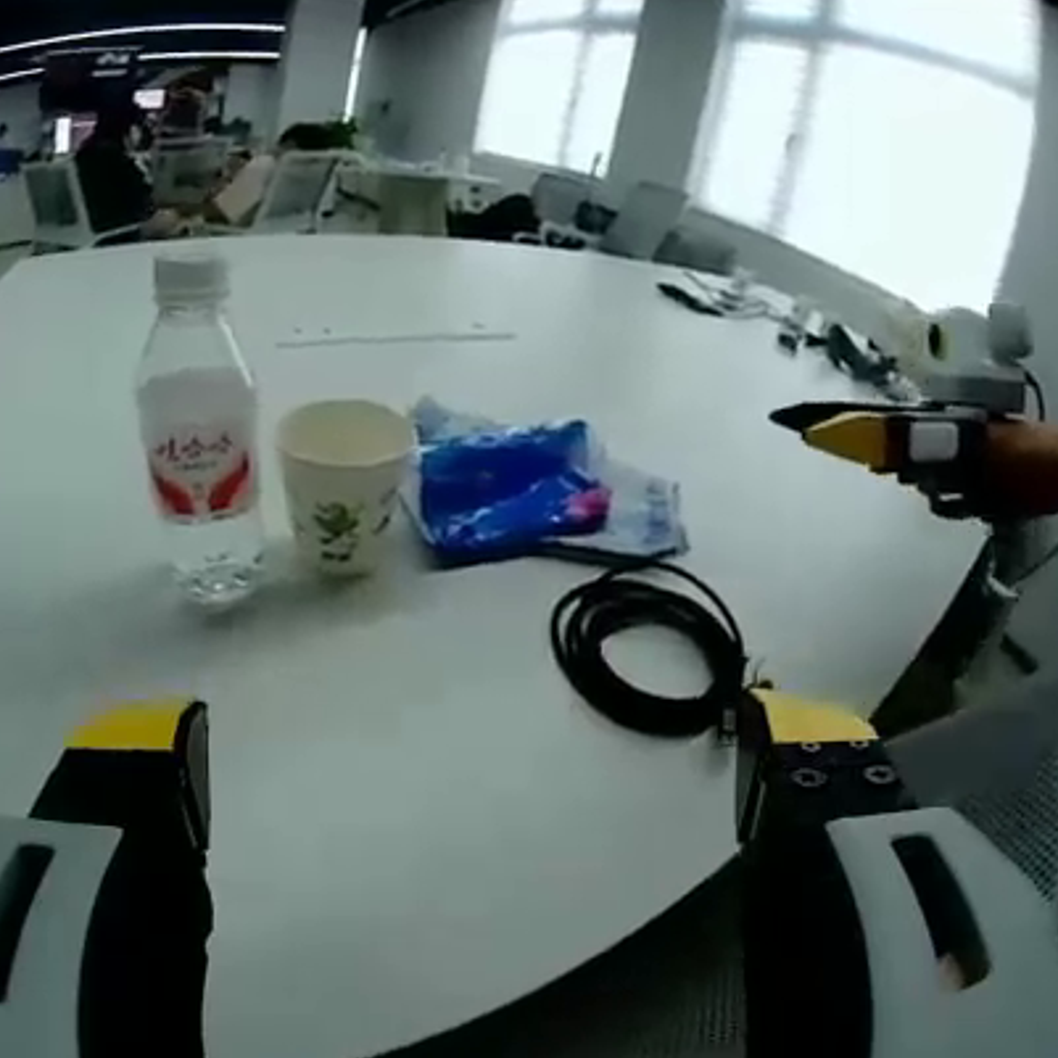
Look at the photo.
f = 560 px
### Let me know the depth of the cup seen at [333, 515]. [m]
Its depth is about 0.278 m.

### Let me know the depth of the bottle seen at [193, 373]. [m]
Its depth is about 0.206 m.

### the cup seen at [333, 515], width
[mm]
roughly 56 mm

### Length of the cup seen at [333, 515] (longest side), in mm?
It's about 99 mm long.

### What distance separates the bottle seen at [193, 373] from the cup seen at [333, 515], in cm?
approx 10.5 cm

